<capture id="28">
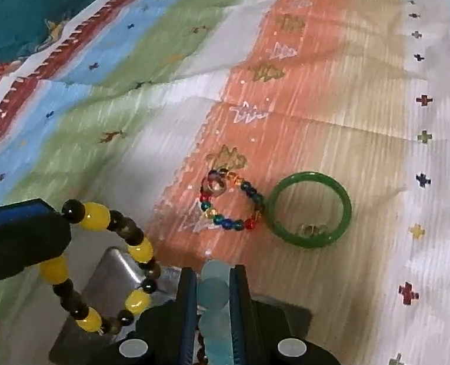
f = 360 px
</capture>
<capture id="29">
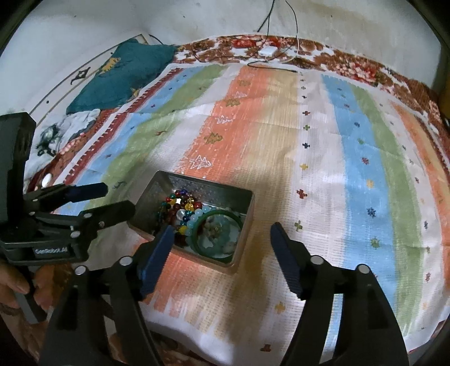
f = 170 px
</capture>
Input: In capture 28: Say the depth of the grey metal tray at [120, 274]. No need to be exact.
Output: About 9 in from the camera.
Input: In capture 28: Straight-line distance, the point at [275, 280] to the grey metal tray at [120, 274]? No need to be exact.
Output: About 5 in, straight-line.
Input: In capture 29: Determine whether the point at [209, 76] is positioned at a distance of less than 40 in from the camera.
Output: yep
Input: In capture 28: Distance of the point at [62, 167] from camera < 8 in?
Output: nope
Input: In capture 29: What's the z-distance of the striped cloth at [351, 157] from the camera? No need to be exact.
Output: Somewhere near 11 in.
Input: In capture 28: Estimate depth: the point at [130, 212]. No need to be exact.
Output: It's about 13 in away.
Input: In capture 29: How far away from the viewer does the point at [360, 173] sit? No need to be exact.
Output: Approximately 10 in.
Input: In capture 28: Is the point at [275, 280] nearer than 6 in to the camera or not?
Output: nope
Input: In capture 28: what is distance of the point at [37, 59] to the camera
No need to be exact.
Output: Looks like 22 in.
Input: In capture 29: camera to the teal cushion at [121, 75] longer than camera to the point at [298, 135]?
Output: yep
